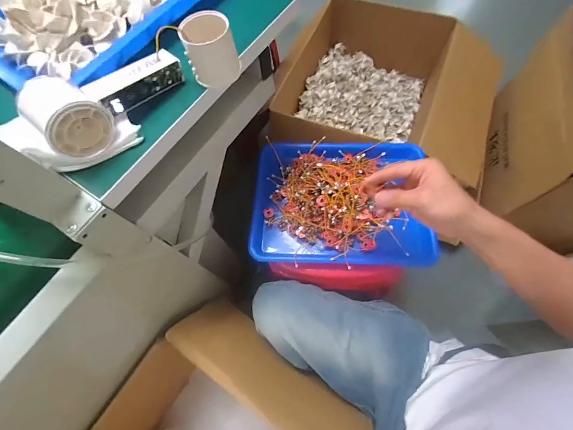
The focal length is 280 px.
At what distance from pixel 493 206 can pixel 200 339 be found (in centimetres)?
101.3

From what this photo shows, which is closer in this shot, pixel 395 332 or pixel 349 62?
pixel 395 332

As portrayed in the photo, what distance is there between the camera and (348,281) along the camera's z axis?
545mm

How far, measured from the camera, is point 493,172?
0.899m

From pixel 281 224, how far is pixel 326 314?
0.183m

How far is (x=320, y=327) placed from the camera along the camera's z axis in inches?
19.23

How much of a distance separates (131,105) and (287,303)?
0.377 metres

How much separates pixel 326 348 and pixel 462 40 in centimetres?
96.4

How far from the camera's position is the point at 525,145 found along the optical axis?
2.618ft

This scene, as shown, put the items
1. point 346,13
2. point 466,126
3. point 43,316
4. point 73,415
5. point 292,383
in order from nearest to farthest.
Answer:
1. point 43,316
2. point 292,383
3. point 73,415
4. point 466,126
5. point 346,13

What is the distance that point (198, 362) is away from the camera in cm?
46.2

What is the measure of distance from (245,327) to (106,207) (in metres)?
0.427

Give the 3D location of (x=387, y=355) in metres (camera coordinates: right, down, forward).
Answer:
(0.179, 0.248, 0.498)

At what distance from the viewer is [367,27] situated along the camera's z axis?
4.028 ft

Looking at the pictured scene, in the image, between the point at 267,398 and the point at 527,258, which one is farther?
the point at 267,398

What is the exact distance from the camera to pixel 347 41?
134.9 centimetres

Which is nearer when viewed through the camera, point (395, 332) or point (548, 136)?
point (395, 332)

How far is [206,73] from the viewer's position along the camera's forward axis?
322mm

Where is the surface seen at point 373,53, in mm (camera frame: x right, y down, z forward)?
(397, -737, 1289)

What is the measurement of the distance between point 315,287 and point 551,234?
31.40 inches

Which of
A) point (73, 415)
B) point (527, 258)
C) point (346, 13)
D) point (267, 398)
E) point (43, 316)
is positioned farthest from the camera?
point (346, 13)

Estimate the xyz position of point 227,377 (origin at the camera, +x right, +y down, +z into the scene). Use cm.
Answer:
(-9.6, 26.5, 45.9)

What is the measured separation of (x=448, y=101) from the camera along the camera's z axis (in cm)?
96.9
